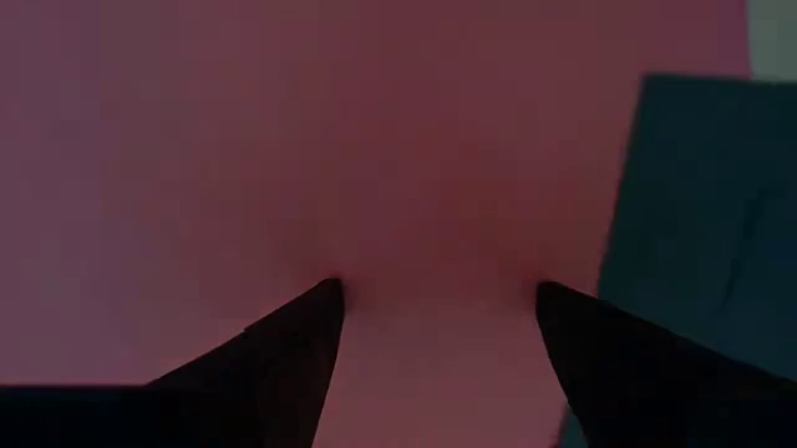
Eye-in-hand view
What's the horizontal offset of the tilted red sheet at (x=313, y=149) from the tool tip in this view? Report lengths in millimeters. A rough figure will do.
31mm to the left
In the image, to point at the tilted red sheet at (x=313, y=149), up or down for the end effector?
Up
